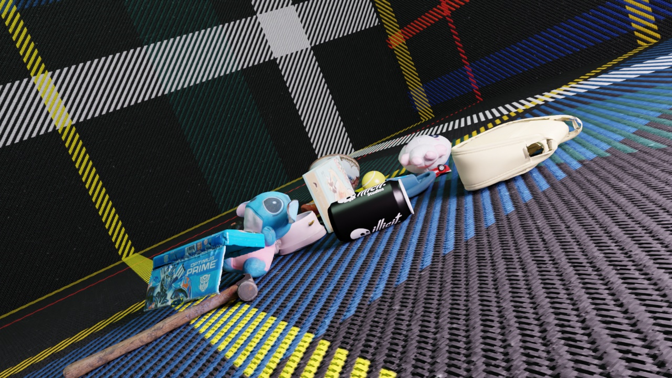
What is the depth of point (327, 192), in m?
1.112
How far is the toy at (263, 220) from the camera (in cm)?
96.0
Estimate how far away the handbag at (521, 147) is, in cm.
89.5
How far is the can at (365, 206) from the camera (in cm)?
89.8
